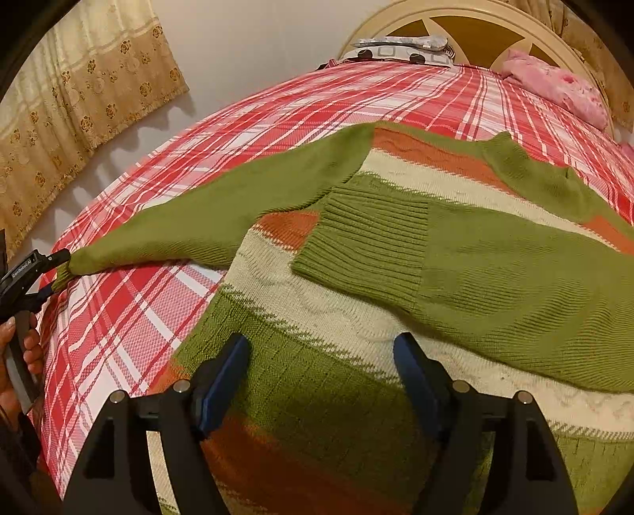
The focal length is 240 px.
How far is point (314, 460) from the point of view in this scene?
0.245 feet

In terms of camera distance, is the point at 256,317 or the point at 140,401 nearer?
the point at 140,401

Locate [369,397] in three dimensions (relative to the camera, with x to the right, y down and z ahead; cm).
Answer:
(1.7, 4.7, 8.6)

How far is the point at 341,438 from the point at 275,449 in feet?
0.088

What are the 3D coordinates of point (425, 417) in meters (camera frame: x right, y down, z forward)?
(0.033, 0.046, 0.066)

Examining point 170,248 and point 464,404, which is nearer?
point 464,404

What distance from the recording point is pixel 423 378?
74mm

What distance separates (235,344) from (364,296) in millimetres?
60

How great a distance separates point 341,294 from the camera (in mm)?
112

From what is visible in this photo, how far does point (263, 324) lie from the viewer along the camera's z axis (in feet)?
0.347

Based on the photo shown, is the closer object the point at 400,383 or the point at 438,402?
the point at 438,402

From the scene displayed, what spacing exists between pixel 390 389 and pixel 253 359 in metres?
0.059

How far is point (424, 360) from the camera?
83 mm

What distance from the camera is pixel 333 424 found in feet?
0.269

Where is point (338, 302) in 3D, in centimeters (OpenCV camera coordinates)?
(0.6, 1.2, 10.9)

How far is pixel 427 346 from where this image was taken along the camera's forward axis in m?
0.098

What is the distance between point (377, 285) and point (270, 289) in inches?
1.94

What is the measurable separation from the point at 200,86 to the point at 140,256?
146.8 centimetres

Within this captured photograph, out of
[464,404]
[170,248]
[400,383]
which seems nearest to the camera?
[464,404]

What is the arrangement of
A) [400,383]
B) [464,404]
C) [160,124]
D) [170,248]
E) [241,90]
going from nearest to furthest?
[464,404]
[400,383]
[170,248]
[160,124]
[241,90]

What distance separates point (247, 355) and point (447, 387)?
0.080 m

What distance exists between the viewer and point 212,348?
0.327 feet
